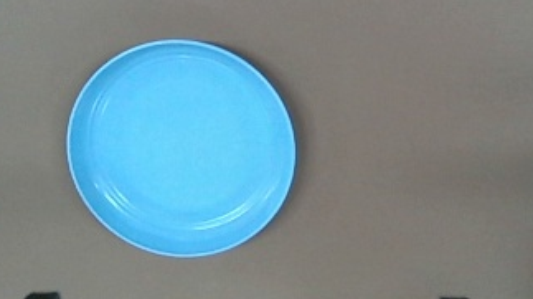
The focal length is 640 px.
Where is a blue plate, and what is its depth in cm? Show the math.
Location: (182, 131)
Edge pixels: (68, 148), (294, 148)
Apparent span = 294 − 68 = 226 px
Physical span ≈ 20.1 cm
Distance from the camera = focal length × physical span ÷ apparent span = 640 × 20.1 ÷ 226 = 56.9 cm
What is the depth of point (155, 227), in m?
0.59
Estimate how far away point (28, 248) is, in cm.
60.5
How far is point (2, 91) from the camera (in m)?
0.57
